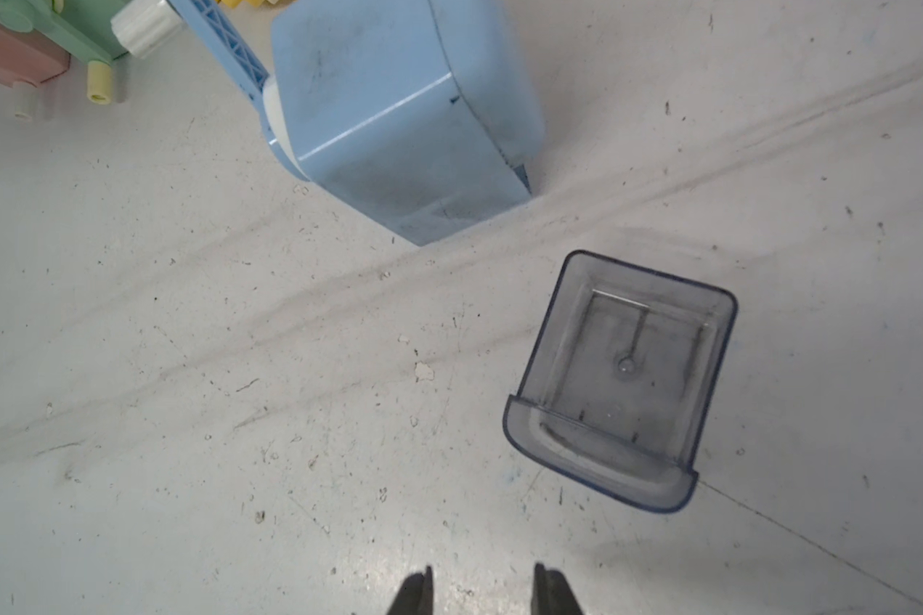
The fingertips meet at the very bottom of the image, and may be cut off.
Are the gripper fingertips closer than 0.17 metres to the tray @ (624, 382)? (Y/N)
Answer: Y
Are the gripper fingertips closer than 0.065 metres to the light blue pencil sharpener @ (402, 80)? (Y/N)
Answer: N
